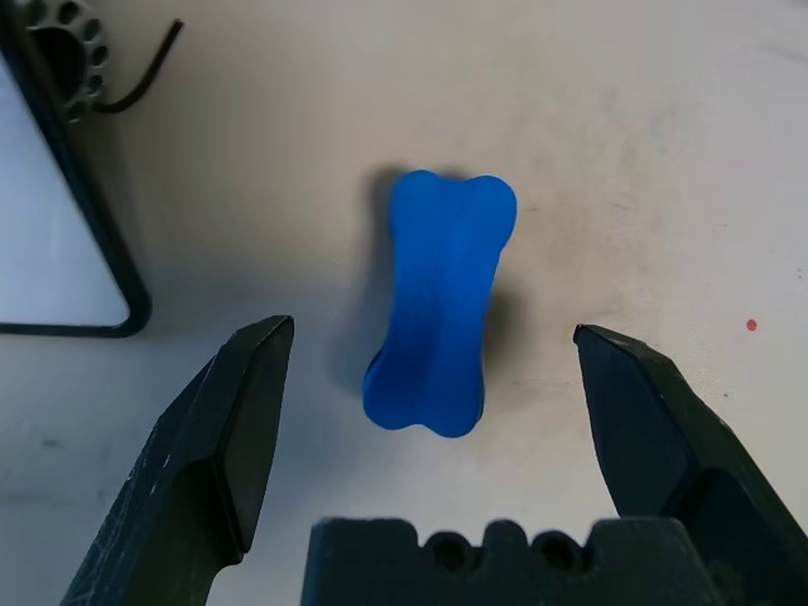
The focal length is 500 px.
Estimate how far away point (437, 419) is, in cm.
12.4
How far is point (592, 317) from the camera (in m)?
0.134
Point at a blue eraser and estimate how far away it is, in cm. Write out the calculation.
Location: (441, 304)
Edges: (421, 423), (457, 180)
Apparent size = sqrt((457 - 421)**2 + (423 - 180)**2) = 246 px
Physical size ~ 6.1 cm
Depth = focal length * physical size / apparent size = 500 * 6.1 / 246 = 12.4 cm
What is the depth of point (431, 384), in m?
0.123
